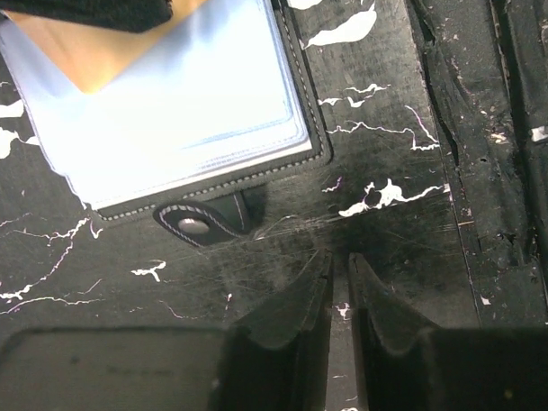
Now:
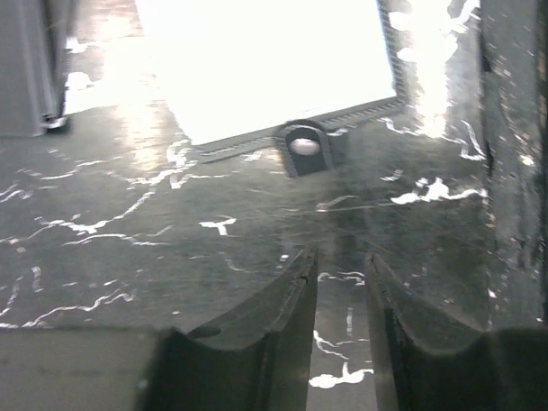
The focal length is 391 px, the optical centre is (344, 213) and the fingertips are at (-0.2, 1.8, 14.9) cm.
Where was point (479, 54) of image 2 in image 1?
[413, 20]
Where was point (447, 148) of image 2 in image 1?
[393, 142]
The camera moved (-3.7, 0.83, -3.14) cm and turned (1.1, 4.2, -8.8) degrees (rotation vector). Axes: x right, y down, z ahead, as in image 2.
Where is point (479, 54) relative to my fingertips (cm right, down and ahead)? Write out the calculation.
In image 1: (413, 20)
Lens distortion: small
Without the rotation = (413, 20) rotated by (-1.1, -4.2, 8.8) degrees = (411, 42)
Shift in x = 411 - 479 = -68 px
Pixels from centre = 411 - 344 = 67 px
Depth = (focal length · move right - pixels from centre · move ahead) / shift = (391 · (-3.7) - 67 · (-3.14)) / (-68) = (-1446.7 - (-210.38)) / (-68) = -1236.32 / (-68) = 18.2 cm
Right of the camera = (x - centre x) · depth / focal length = (479 - 344) · 18.2 / 391 = 6.3 cm
Down from the camera = (y - centre y) · depth / focal length = (54 - 213) · 18.2 / 391 = -7.4 cm
Offset = (right, down, depth) - fingertips = (6.3, -7.4, 18.2) - (-0.2, 1.8, 14.9) = (6.5, -9.2, 3.3) cm
Is that point where the fingertips would close? no
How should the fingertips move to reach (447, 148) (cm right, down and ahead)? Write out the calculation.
In image 1: (393, 142)
Lens distortion: small
Without the rotation = (393, 142) rotated by (-1.1, -4.2, 8.8) degrees = (374, 156)
Shift in x = 374 - 447 = -73 px
Pixels from centre = 374 - 344 = 30 px
Depth = (focal length · move right - pixels from centre · move ahead) / shift = (391 · (-3.7) - 30 · (-3.14)) / (-73) = (-1446.7 - (-94.2)) / (-73) = -1352.5 / (-73) = 18.5 cm
Right of the camera = (x - centre x) · depth / focal length = (447 - 344) · 18.5 / 391 = 4.9 cm
Down from the camera = (y - centre y) · depth / focal length = (148 - 213) · 18.5 / 391 = -3.1 cm
Offset = (right, down, depth) - fingertips = (4.9, -3.1, 18.5) - (-0.2, 1.8, 14.9) = (5.1, -4.9, 3.6) cm
Is that point where the fingertips would close? no
